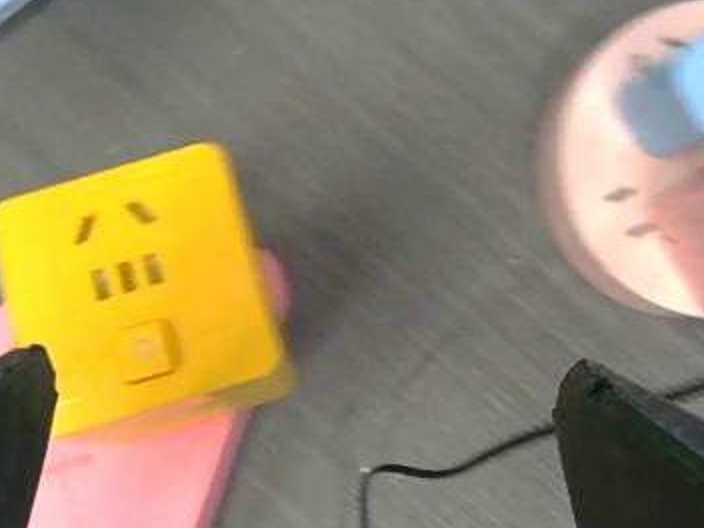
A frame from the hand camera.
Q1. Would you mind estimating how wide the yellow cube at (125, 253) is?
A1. around 59 mm

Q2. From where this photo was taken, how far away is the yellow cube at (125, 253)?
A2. around 204 mm

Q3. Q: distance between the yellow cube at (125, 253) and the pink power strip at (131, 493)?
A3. around 82 mm

